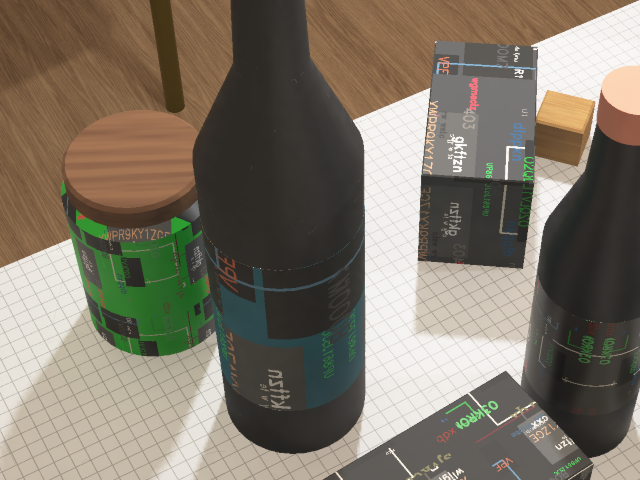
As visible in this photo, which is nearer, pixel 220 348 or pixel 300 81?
pixel 300 81

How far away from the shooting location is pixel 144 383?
2.439ft

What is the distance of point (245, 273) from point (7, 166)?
1.368m

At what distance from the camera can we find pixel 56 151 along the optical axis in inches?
75.72

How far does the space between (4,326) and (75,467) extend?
10.8cm

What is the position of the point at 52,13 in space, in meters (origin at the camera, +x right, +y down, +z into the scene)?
(-0.421, -0.356, 2.128)

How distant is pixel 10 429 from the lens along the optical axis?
2.381 feet

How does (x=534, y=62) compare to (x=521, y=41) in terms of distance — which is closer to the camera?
(x=534, y=62)

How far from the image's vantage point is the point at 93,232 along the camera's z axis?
68.0 cm

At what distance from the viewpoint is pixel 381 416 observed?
725 millimetres

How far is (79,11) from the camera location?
212.9 centimetres

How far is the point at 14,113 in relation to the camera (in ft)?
6.490

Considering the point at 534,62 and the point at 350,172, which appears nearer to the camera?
the point at 350,172

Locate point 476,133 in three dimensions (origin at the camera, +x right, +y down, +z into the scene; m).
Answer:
(0.088, -0.060, 0.761)

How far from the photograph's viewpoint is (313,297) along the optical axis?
2.023 ft

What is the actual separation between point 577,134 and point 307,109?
31.2cm

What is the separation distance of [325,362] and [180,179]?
11.7 cm

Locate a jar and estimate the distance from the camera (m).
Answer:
(139,231), 0.676 m
